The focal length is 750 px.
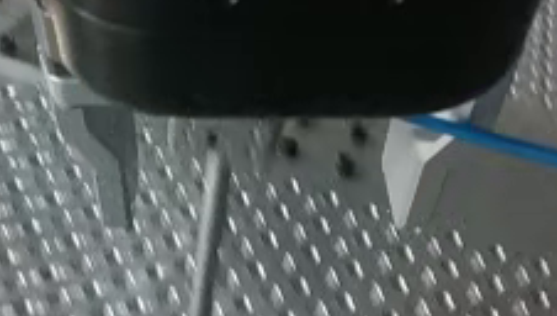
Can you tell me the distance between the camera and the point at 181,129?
1.274ft

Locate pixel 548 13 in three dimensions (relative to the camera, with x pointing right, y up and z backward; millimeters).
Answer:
(189, 102, -554)

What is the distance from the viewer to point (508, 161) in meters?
0.42

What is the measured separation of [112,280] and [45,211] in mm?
50

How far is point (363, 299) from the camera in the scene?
1.067 feet

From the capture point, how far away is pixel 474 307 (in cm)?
33.3

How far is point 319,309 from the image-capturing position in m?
0.32

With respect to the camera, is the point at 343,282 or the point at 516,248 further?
the point at 516,248

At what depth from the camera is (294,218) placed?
35.6 centimetres

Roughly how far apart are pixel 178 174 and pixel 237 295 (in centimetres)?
7.8

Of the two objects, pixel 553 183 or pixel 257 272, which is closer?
pixel 257 272

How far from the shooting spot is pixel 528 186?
403 mm

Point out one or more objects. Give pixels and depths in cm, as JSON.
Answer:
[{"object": "post", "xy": [208, 253], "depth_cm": 25.0}]

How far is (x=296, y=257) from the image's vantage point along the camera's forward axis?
337 mm

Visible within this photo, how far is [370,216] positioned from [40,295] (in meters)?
0.16

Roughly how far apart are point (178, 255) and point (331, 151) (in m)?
0.11

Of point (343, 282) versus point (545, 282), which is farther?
point (545, 282)

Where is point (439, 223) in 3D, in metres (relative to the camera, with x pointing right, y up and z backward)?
(0.078, -0.032, -0.371)
